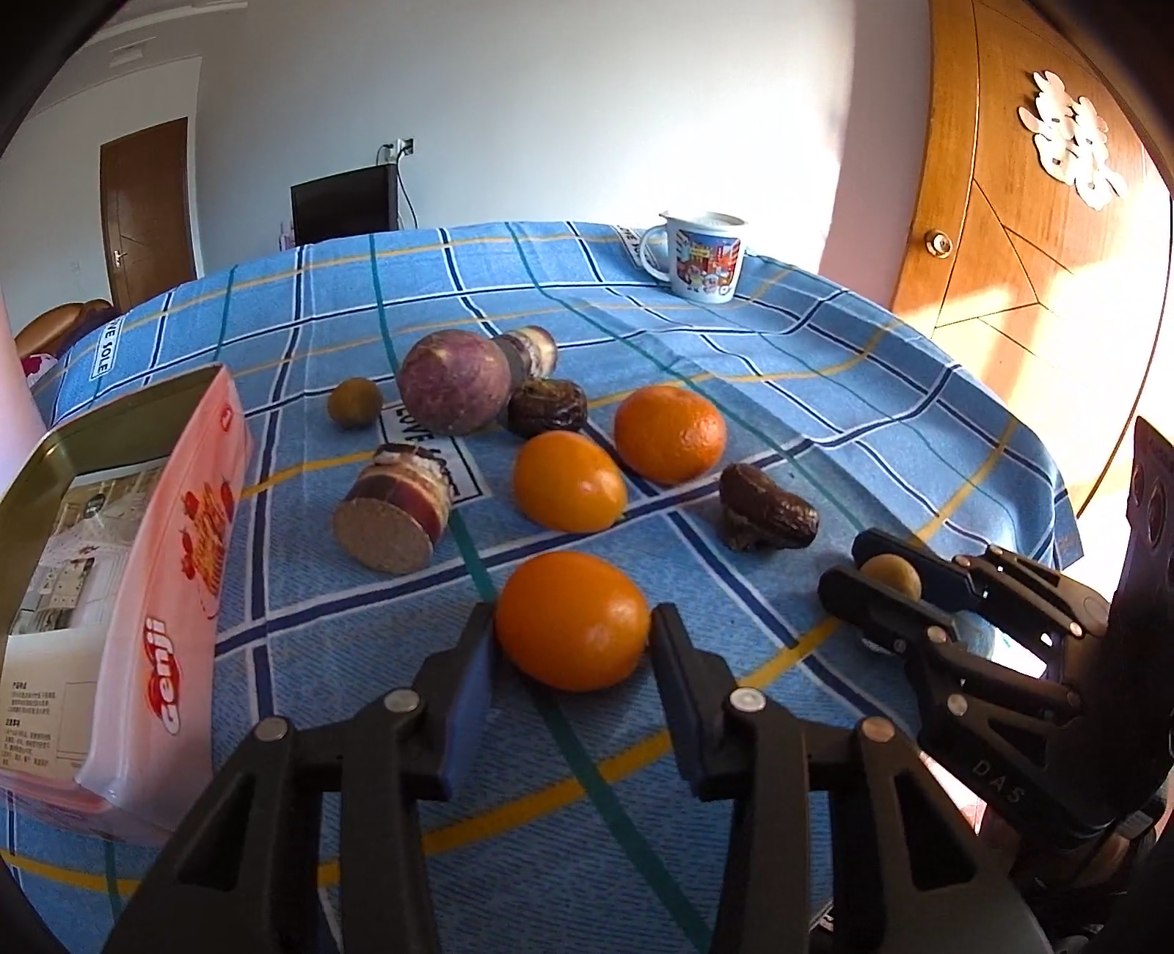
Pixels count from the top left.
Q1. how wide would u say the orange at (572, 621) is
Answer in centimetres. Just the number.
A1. 3.8

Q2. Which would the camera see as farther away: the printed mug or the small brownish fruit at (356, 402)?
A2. printed mug

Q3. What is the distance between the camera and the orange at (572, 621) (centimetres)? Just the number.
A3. 10.1

